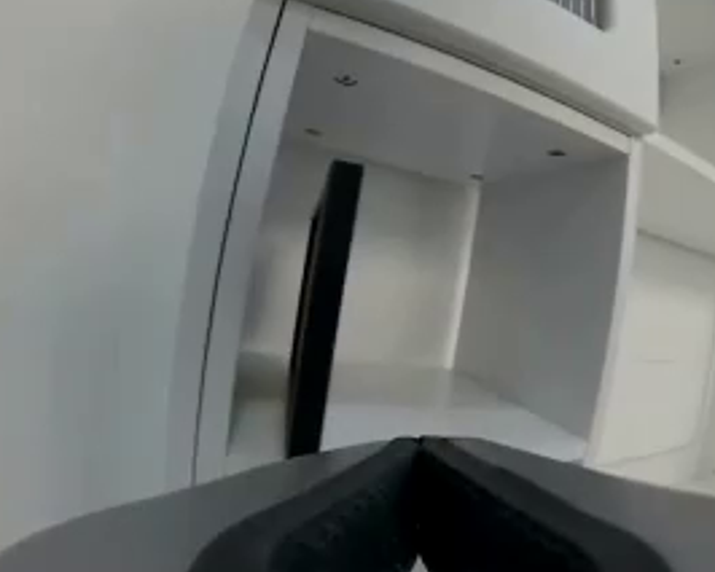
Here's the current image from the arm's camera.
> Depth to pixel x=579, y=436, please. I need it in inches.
11.1 inches.
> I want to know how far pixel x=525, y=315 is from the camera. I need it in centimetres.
36.8 centimetres.
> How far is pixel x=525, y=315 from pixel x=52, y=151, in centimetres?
50.5 centimetres.
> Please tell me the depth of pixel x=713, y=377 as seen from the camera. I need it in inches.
27.3 inches.
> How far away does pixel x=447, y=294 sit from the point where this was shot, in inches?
19.1 inches.
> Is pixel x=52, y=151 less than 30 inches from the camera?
Yes.
